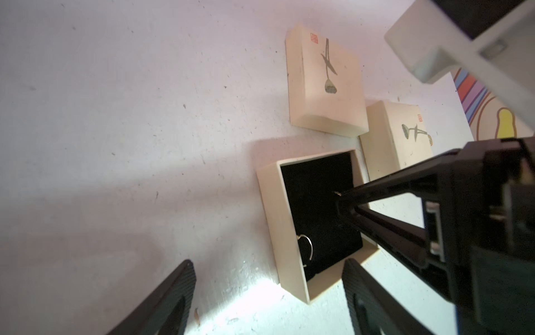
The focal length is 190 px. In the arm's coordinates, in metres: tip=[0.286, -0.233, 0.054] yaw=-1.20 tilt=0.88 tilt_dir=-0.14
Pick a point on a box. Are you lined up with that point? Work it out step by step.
Box: pixel (327, 106)
Going straight down, the gripper lands at: (238, 257)
Offset right in the image ≈ 0.072 m
Offset up in the image ≈ 0.118 m
Image right, in the arm's axes = (cos(yaw), sin(yaw)) = (cos(-1.20), sin(-1.20)) = (0.362, -0.932)
Image up, in the arm's axes = (-sin(yaw), cos(yaw)) = (0.932, 0.362)
Move = offset right × image right + offset up × image up = 0.072 × (0.362, -0.932) + 0.118 × (0.932, 0.362) = (0.136, -0.024) m
Goal = tip + move = (0.286, -0.233) + (0.136, -0.024) = (0.422, -0.257) m
Length of the move = √(0.136² + (-0.024)²) = 0.138 m
Lined up (within 0.02 m)? 0.138 ≥ 0.02, so no
